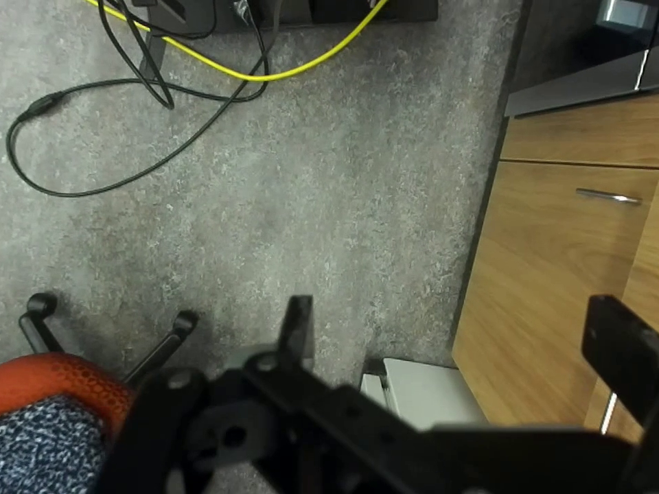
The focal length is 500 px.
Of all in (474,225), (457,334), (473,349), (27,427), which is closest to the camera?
(27,427)

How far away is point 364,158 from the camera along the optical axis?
3.903 ft

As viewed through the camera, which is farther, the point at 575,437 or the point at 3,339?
the point at 3,339

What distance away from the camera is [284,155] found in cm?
120.2

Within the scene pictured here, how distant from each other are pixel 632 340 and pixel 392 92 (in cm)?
109.9

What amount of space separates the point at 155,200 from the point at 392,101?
0.619 meters

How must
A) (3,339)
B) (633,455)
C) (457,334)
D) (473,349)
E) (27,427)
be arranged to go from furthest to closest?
(3,339), (457,334), (473,349), (27,427), (633,455)

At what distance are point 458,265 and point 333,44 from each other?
591mm

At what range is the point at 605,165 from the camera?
64.0 cm

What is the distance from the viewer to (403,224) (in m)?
1.212

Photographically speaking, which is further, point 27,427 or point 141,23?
point 141,23

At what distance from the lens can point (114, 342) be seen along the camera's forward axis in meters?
1.333

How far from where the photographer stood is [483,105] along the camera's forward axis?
1.148 meters

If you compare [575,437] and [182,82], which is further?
[182,82]

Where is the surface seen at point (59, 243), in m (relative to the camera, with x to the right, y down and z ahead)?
(-0.671, -0.008, 1.281)

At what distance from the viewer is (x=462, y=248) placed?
1.210 meters

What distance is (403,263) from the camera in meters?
1.230

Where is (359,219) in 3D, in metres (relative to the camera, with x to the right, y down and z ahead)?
(0.073, -0.067, 1.218)

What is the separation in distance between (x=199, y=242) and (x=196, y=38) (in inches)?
18.59

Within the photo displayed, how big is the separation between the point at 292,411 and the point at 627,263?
21.90 inches

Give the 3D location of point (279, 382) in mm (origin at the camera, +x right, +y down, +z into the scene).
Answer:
(-11, 29, 109)

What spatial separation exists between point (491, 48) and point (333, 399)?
1194 mm

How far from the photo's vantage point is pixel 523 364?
2.472 ft
